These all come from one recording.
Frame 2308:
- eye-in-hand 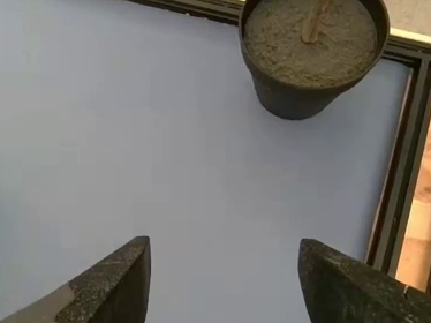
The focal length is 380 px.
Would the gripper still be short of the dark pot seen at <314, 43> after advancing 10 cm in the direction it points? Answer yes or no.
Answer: yes
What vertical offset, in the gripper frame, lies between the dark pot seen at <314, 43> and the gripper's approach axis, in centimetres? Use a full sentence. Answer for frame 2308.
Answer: In the gripper's frame, the dark pot seen at <314, 43> sits relative to its pointing line, up or down, at 6.1 cm up.
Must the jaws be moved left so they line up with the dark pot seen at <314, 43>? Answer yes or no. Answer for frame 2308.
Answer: no
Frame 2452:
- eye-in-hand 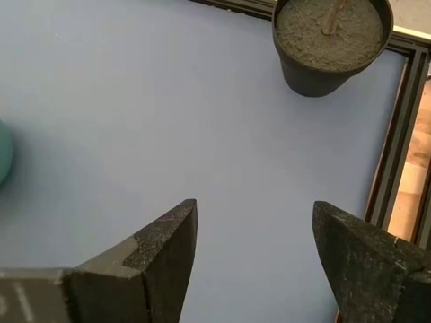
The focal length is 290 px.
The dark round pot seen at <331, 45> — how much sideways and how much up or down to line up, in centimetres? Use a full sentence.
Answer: Before approaching the dark round pot seen at <331, 45>, the arm must first move 9.5 cm right and 6.4 cm up.
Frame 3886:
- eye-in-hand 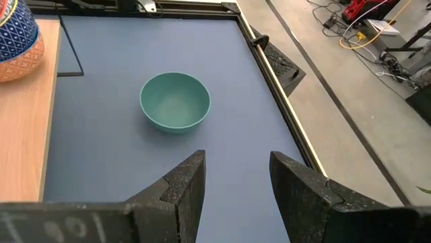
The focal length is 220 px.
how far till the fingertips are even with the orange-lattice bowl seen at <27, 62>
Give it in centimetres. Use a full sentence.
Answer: Along the gripper's pointing direction, the orange-lattice bowl seen at <27, 62> lies ahead of the fingertips by 20.9 cm.
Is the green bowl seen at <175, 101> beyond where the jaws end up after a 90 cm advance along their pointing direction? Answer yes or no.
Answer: no
